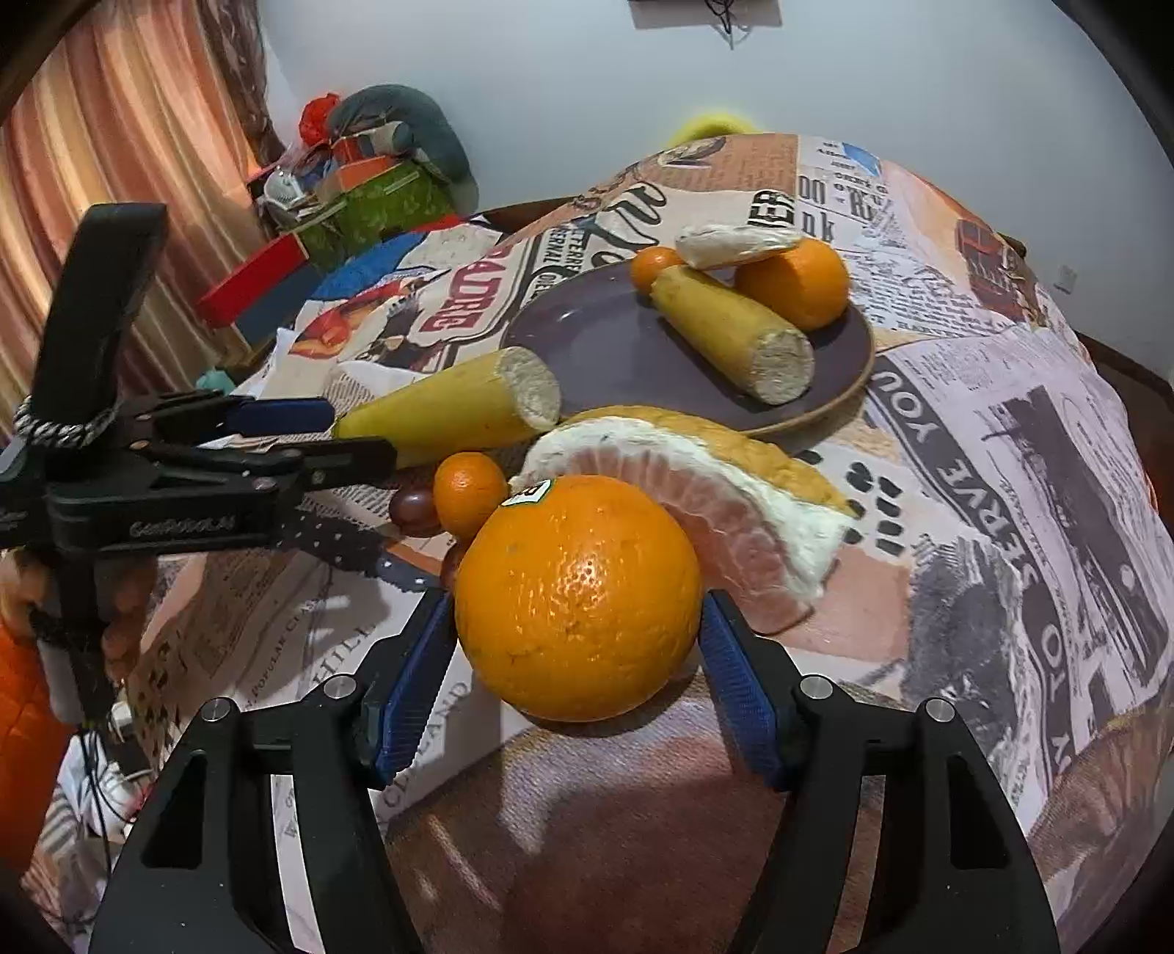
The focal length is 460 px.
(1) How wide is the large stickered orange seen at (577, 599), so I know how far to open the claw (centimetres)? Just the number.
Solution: 6.0
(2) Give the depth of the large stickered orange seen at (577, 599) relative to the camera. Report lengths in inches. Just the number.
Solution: 3.6
